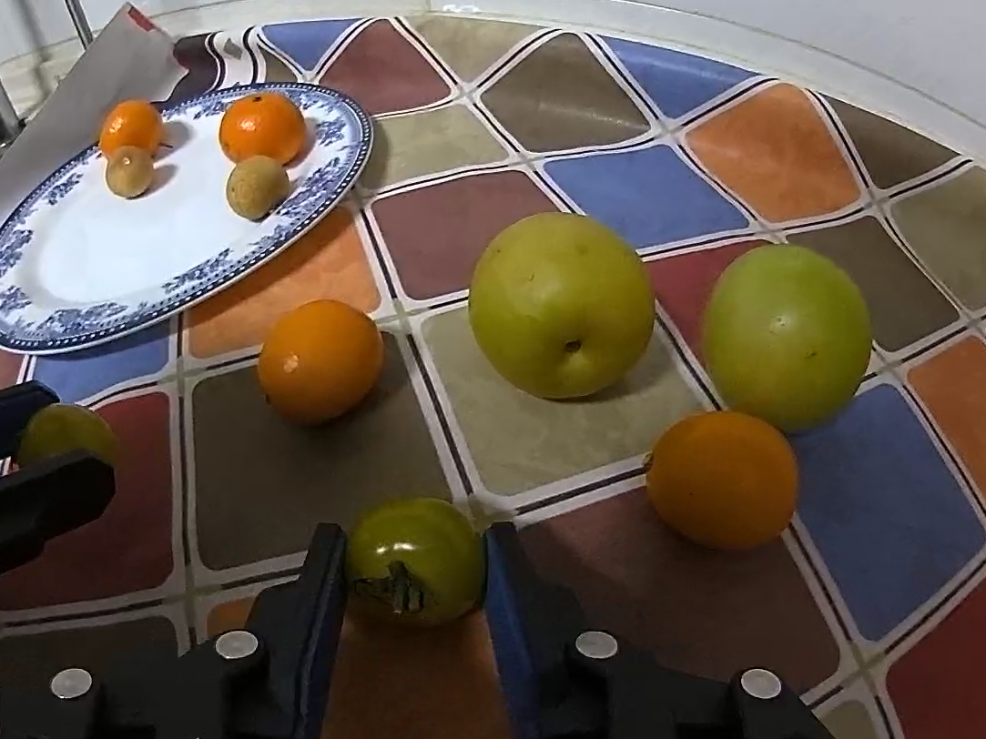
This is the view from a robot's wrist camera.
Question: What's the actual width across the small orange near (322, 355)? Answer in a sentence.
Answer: The small orange near (322, 355) is approximately 1.4 inches in width.

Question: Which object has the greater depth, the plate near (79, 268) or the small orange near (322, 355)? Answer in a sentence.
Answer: Of the plate near (79, 268) and the small orange near (322, 355), the more distant from the viewpoint is the plate.

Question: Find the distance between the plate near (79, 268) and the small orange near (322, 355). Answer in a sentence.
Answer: The vector from the plate near (79, 268) to the small orange near (322, 355) has a length of 6.6 inches.

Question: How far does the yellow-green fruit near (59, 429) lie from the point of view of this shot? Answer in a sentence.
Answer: From the viewpoint of this photo, the yellow-green fruit near (59, 429) is 4.6 inches away.

